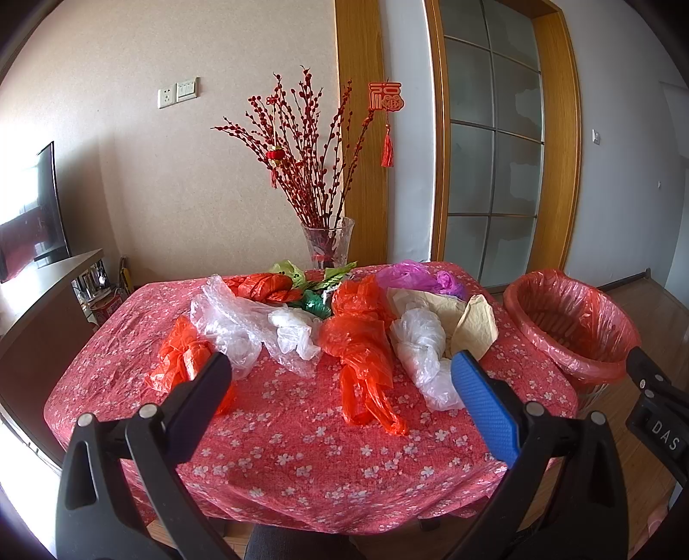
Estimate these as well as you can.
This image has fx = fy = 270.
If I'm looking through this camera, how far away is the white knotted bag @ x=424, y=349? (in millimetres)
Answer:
251
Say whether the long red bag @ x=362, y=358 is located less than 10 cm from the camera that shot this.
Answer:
No
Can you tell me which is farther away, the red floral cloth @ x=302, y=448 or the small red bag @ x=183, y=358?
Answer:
small red bag
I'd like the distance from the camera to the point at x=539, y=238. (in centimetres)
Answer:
139.3
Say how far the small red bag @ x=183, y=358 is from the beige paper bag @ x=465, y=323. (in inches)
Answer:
12.9
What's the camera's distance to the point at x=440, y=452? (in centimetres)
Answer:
17.7
